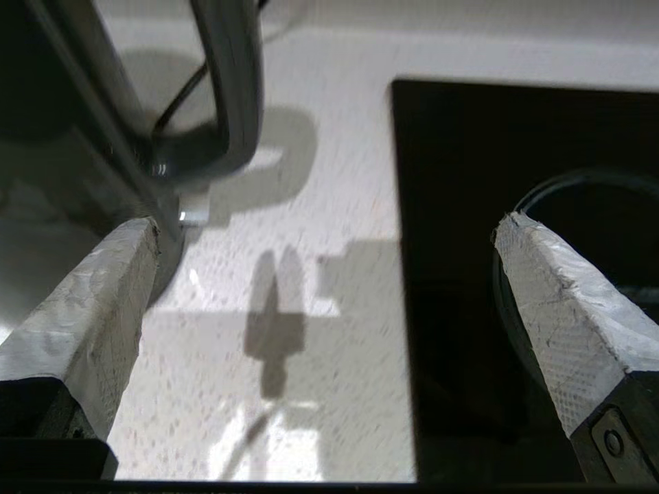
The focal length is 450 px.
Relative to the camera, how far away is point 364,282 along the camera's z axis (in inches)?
12.47

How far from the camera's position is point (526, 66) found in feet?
1.337

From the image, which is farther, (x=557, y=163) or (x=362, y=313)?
(x=557, y=163)

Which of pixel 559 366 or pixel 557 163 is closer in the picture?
pixel 559 366

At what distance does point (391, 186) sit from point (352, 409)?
0.165 metres

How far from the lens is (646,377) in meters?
0.079

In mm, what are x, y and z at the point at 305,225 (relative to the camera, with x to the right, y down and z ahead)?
(-18, -16, 328)

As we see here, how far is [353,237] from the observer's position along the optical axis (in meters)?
0.328

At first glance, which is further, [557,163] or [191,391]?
[557,163]

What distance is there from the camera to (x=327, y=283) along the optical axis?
0.314 m

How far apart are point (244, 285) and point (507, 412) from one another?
190 mm

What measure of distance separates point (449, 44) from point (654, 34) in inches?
7.13

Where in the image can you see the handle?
(233,82)

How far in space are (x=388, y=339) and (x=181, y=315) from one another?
140mm

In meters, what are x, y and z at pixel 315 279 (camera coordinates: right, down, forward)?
(-0.011, 0.023, 0.314)

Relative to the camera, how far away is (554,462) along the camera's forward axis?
286 millimetres

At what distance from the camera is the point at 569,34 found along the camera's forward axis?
41.0 centimetres

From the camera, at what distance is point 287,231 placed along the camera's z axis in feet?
1.065
